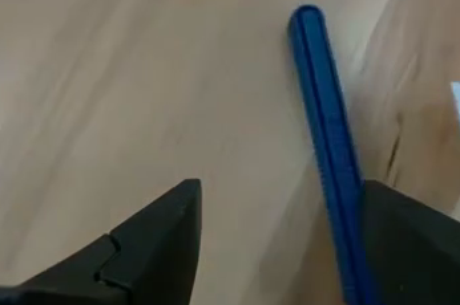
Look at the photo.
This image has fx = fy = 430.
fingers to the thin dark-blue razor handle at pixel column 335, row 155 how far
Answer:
roughly 0.02 meters
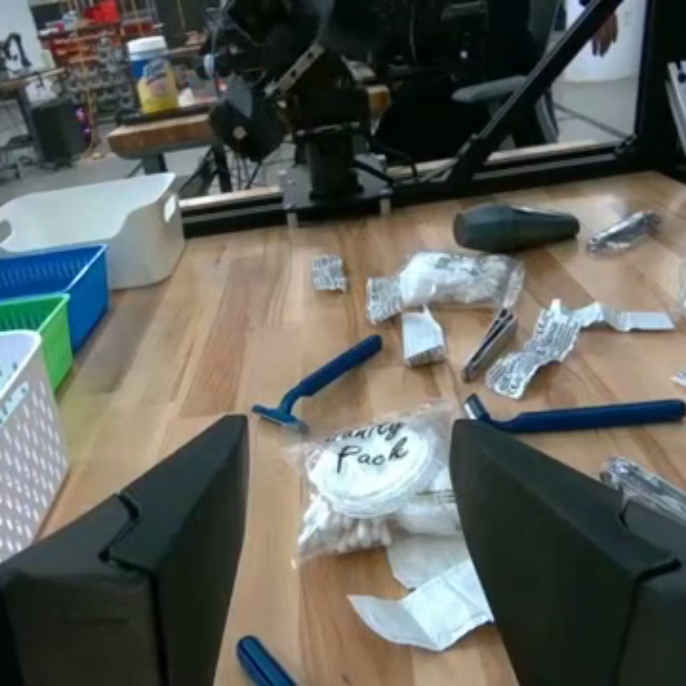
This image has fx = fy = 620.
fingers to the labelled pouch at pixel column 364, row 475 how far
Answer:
roughly 0.18 meters
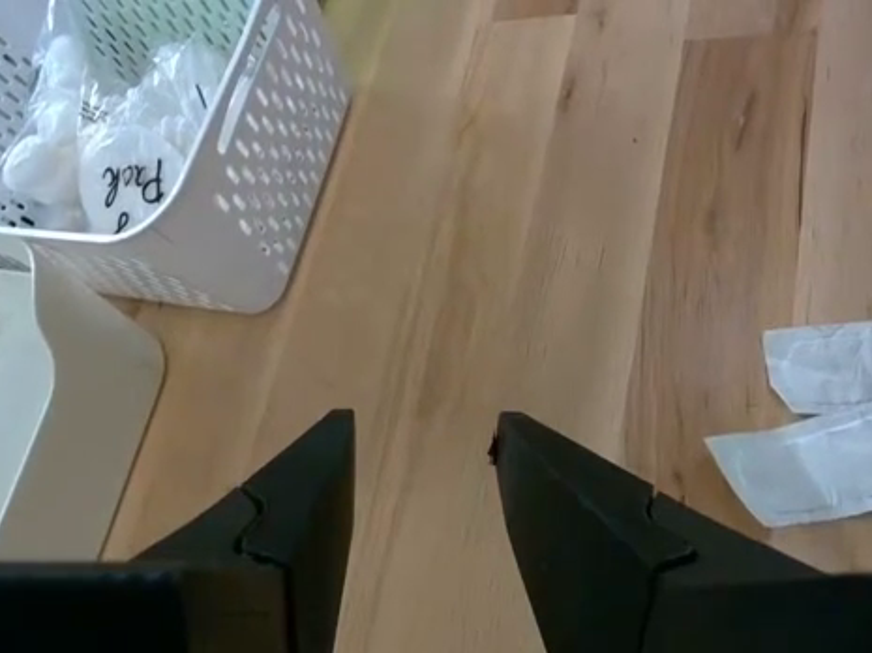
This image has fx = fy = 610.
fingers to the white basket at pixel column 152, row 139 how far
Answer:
roughly 0.20 meters
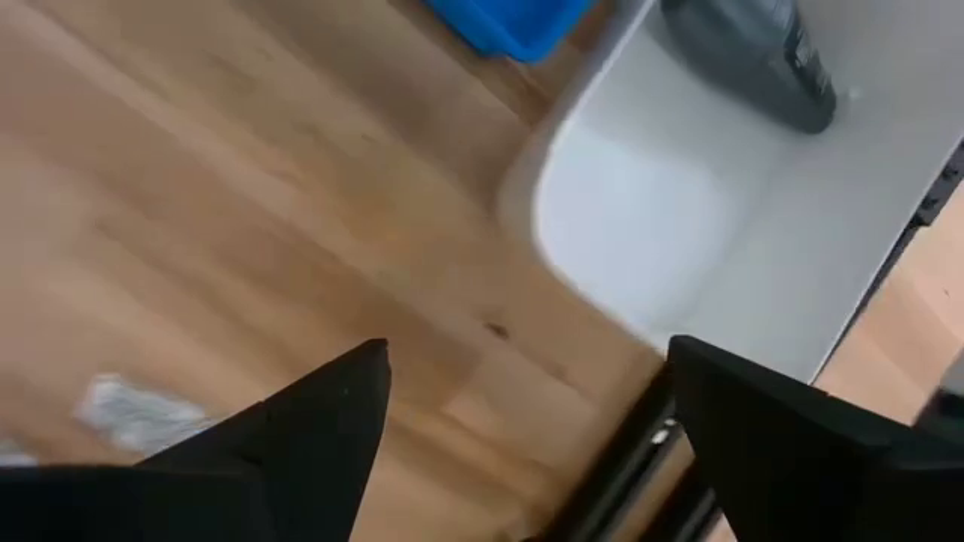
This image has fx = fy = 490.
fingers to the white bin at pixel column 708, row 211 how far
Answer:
roughly 0.19 meters
